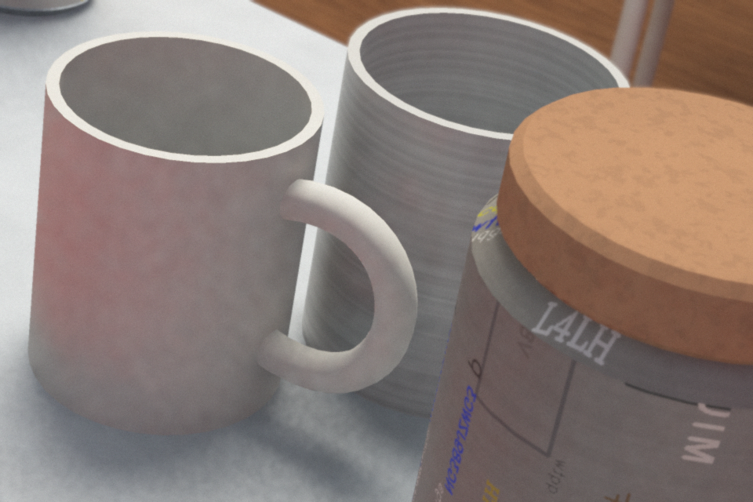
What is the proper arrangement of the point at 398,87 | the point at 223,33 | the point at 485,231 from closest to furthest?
the point at 485,231 < the point at 398,87 < the point at 223,33

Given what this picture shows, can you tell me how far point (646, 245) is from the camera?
26.9cm

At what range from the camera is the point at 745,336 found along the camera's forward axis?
0.267 m

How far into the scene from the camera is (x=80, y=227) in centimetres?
39.6

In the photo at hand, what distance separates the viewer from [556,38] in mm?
455

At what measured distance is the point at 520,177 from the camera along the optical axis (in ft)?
0.934

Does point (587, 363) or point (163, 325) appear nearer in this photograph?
point (587, 363)

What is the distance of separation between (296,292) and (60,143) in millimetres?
109

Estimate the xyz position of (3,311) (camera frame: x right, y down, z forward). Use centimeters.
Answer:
(-9.8, 1.6, 45.2)

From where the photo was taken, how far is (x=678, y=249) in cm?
27.0

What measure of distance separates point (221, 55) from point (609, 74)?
99 mm

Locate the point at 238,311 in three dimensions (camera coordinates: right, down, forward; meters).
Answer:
(-0.033, 0.014, 0.408)

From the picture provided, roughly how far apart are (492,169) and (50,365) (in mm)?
119

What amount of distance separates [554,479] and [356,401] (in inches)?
6.34

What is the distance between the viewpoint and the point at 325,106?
22.91 inches

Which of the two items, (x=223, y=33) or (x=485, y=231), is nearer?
(x=485, y=231)

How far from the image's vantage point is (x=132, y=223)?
38.9 centimetres
